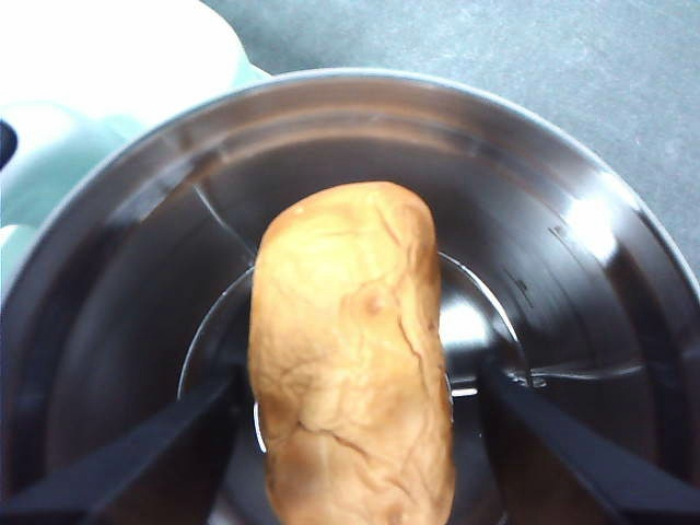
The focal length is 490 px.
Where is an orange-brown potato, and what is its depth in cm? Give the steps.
Location: (350, 350)
Edge pixels: (249, 365), (443, 350)
Apparent size = sqrt((443 - 249)^2 + (365 - 350)^2) = 195 px
Actual size ≈ 4.0 cm
Distance = focal length * actual size / apparent size = 490 * 4.0 / 195 = 10.1 cm
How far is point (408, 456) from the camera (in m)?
0.093
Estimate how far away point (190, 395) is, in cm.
10.3
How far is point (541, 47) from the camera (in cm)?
27.1
